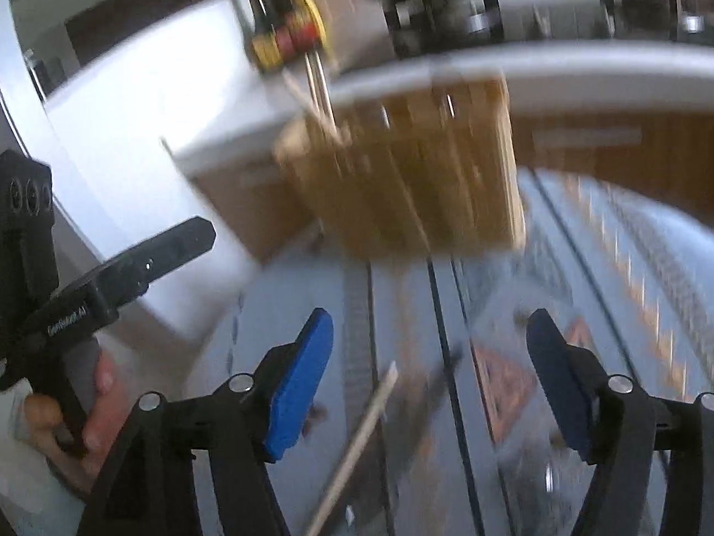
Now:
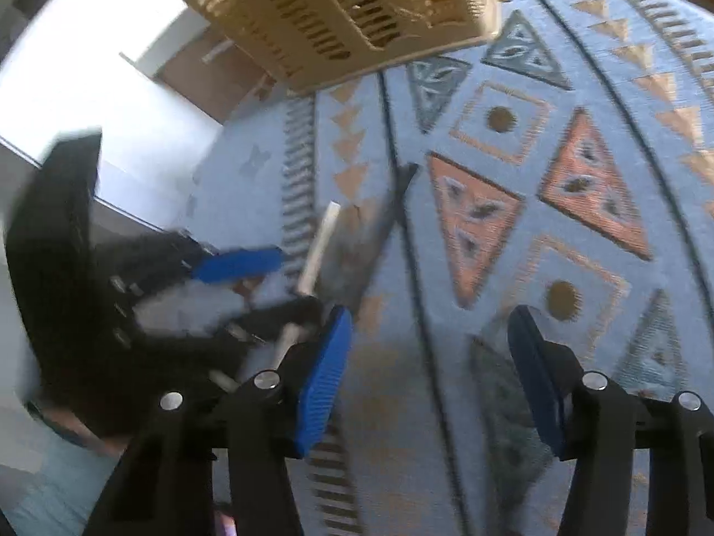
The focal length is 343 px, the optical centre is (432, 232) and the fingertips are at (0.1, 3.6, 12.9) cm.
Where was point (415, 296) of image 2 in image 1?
[459, 440]
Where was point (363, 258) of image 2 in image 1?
[418, 410]
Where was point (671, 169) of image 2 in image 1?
[636, 357]
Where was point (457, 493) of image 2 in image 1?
out of view
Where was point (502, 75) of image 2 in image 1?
[526, 285]
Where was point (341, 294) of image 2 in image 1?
[400, 434]
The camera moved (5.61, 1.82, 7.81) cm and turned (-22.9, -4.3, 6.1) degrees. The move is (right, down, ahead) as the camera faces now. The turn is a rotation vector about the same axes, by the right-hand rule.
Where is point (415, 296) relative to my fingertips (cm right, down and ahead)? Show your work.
In image 1: (459, 440)
Lens distortion: too large to triangulate
Depth ≈ 17.0 cm
Right of the camera = (x − centre x) × depth / focal length = (415 − 432) × 17.0 / 343 = -0.8 cm
Down from the camera = (y − centre y) × depth / focal length = (296 − 232) × 17.0 / 343 = 3.2 cm
Offset = (right, down, depth) − fingertips = (-0.8, 3.2, 17.0) − (0.1, 3.6, 12.9) = (-0.9, -0.4, 4.1) cm
Between the fingers? no
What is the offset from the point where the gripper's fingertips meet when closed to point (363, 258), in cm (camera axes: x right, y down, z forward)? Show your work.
In image 1: (418, 410)
Lens distortion: large, but it has little effect on this depth
Corrected for the turn = (418, 410) rotated by (22.9, 4.3, -6.1) degrees = (454, 259)
Parallax in x = 454 − 363 = 91 px
Pixels from centre = 454 − 432 = 22 px
Depth = (focal length × move right − pixels from centre × move ahead) / parallax = (343 × 5.61 − 22 × 7.81) / 91 = (1924.23 − 171.82) / 91 = 1752.41 / 91 = 19.3 cm
Right of the camera = (x − centre x) × depth / focal length = (363 − 432) × 19.3 / 343 = -3.9 cm
Down from the camera = (y − centre y) × depth / focal length = (258 − 232) × 19.3 / 343 = 1.5 cm
Offset = (right, down, depth) − fingertips = (-3.9, 1.5, 19.3) − (0.1, 3.6, 12.9) = (-4.0, -2.1, 6.4) cm
Between the fingers? no
